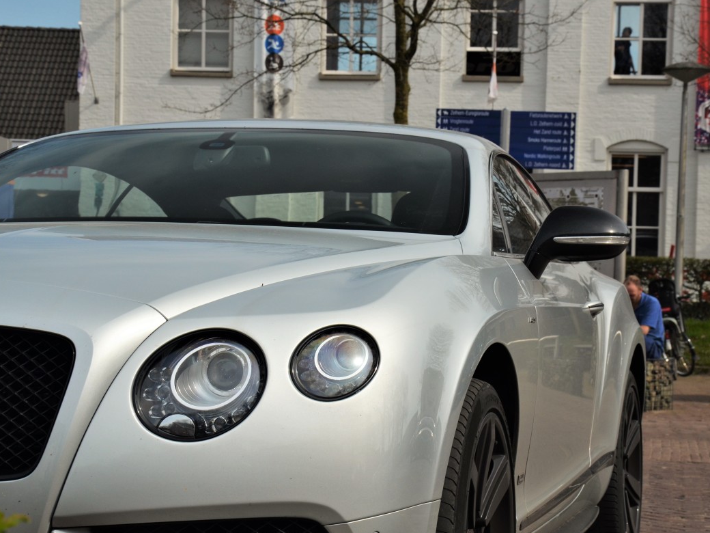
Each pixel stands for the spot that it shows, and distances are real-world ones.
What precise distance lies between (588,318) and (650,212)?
2399 centimetres

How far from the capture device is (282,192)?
372cm

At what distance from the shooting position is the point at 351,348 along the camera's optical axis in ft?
7.69

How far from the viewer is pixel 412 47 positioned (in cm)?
1593

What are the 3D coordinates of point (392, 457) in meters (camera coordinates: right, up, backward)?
(0.07, -0.37, -2.31)

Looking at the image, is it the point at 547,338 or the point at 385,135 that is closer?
the point at 547,338

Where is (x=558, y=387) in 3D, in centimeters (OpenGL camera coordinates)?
(62, -37, -359)

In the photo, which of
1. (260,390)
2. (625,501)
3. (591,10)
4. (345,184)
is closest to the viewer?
(260,390)

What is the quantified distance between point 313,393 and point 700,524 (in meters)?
4.39

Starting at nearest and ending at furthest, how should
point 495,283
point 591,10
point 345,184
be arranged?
point 495,283, point 345,184, point 591,10

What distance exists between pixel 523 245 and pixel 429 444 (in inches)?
70.4

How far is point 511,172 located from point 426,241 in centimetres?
132

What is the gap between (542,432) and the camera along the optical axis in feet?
11.3

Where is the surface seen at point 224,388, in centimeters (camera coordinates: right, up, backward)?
(-25, -23, -227)

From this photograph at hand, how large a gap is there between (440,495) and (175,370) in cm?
62

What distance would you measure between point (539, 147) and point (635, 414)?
38.2 ft

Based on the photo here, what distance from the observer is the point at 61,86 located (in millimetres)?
37370

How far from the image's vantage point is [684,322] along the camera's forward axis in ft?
71.4

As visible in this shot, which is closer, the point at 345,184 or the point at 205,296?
the point at 205,296

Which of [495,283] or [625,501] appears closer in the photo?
[495,283]

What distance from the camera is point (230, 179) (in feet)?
12.5

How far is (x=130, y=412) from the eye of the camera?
7.30ft

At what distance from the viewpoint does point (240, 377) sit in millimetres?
2278
